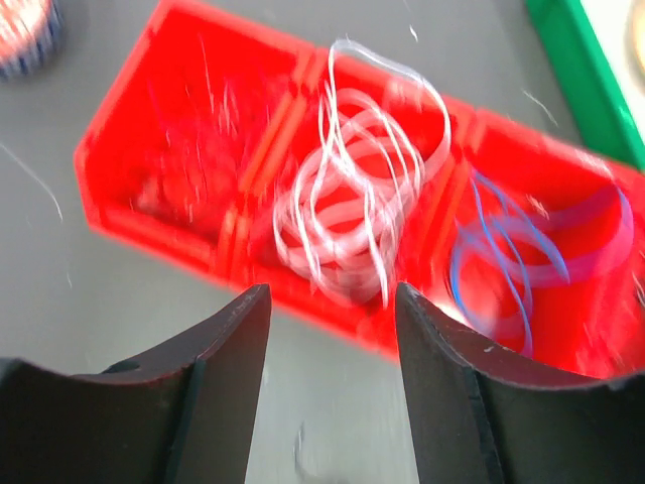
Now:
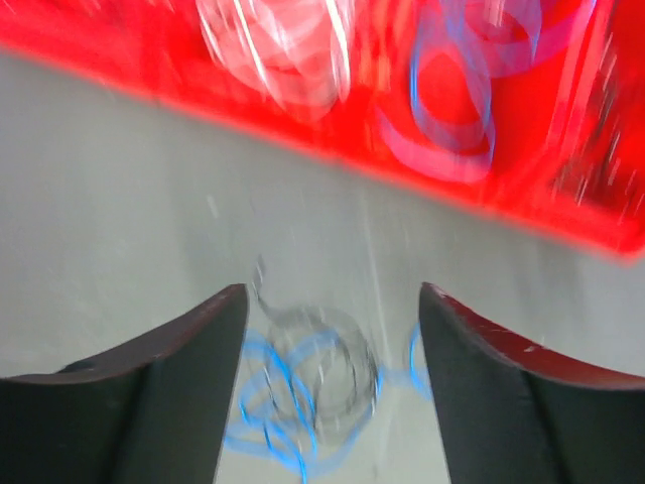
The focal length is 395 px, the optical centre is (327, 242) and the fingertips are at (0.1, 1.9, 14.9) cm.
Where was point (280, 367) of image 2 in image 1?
out of view
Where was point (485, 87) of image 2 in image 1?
[519, 290]
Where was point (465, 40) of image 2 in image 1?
[497, 253]
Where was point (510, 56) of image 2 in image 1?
[542, 274]
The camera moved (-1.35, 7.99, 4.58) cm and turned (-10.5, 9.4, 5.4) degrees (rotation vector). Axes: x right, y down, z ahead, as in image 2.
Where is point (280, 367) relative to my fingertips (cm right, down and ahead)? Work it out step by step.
In image 1: out of view, so can't triangulate
Depth by eye ≈ 28.5 cm
Right of the camera = (x - centre x) × depth / focal length = (280 - 327) × 28.5 / 395 = -3.4 cm
Down from the camera = (y - centre y) × depth / focal length = (367 - 242) × 28.5 / 395 = 9.0 cm
Offset = (right, down, depth) - fingertips = (-3.4, 9.0, 28.5) - (0.1, 1.9, 14.9) = (-3.5, 7.1, 13.6) cm
Between the fingers? no
